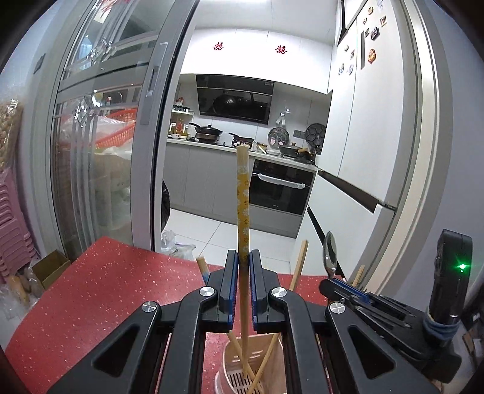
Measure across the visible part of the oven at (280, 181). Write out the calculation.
True size ≈ 44.3 cm
Edges: (275, 209), (284, 165)
Size in pixels = √((284 − 275)² + (209 − 165)²) = 45 px
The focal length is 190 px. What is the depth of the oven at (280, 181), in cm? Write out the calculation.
Distance from the camera = focal length × true size / size in pixels = 190 × 44.3 / 45 = 187.0 cm
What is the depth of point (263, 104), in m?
1.967
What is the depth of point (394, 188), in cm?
39.7
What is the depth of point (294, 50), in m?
1.395
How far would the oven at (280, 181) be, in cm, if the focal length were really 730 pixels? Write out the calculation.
Distance from the camera = focal length × true size / size in pixels = 730 × 44.3 / 45 = 718.6 cm
